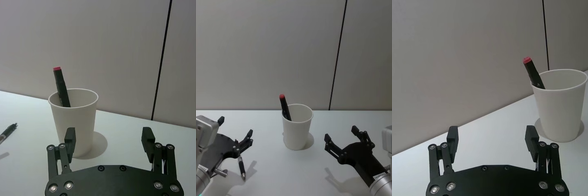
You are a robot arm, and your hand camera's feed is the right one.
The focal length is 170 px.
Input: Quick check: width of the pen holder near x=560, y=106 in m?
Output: 0.073
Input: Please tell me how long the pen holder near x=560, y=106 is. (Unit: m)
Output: 0.132
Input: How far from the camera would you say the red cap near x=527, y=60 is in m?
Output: 0.254
